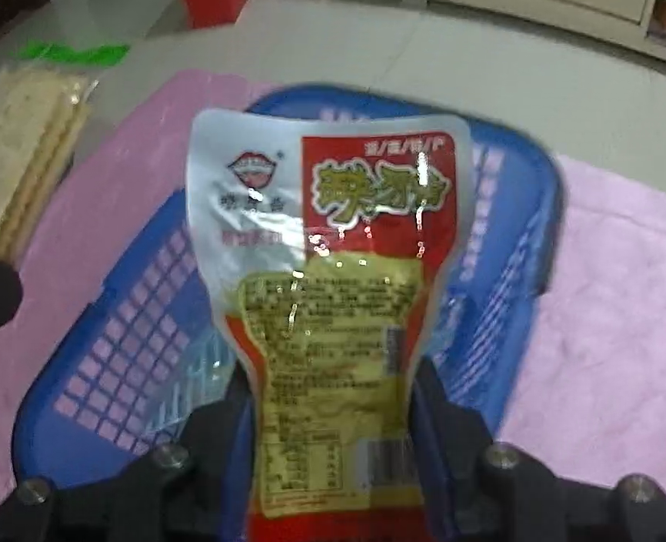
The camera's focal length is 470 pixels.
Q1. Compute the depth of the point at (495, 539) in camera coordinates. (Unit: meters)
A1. The depth is 0.066 meters.

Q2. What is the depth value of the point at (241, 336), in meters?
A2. Close to 0.119 meters.

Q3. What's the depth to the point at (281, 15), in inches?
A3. 56.0 inches, roughly.

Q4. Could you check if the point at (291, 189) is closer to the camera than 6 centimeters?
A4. no

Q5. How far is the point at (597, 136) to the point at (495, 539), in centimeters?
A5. The distance is about 114.9 centimeters.

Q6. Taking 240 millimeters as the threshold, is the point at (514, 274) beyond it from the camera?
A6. no

